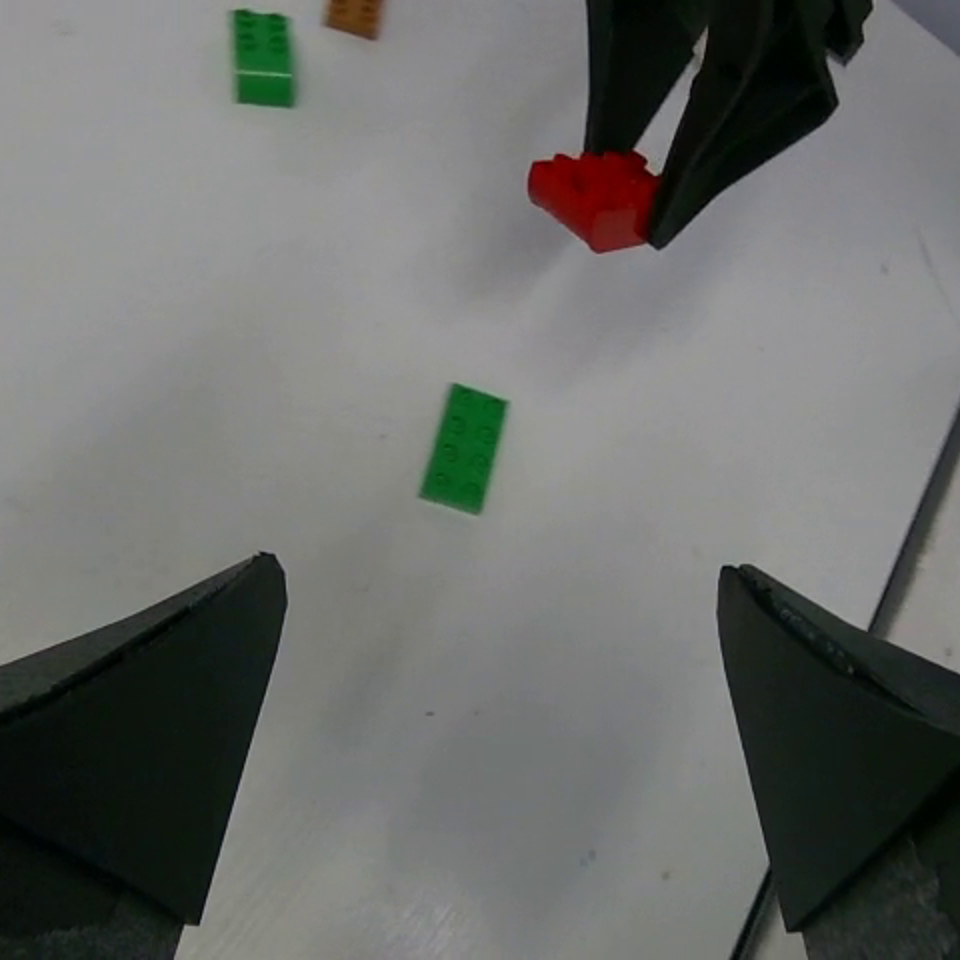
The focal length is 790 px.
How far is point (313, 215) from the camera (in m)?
0.42
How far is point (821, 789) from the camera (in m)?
0.10
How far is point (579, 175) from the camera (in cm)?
25.4
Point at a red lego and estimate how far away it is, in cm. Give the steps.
Position in the image: (597, 195)
Endpoints: (533, 202), (651, 202)
Span in the image = 651 - 533 = 118 px
True span ~ 4.0 cm
Distance = focal length * true span / span in the image = 790 * 4.0 / 118 = 26.8 cm
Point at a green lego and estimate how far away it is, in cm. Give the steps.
Position in the image: (459, 471)
Endpoints: (437, 440), (494, 457)
Span in the image = sqrt((494 - 437)**2 + (457 - 440)**2) = 59 px
True span ~ 3.1 cm
Distance = focal length * true span / span in the image = 790 * 3.1 / 59 = 41.5 cm
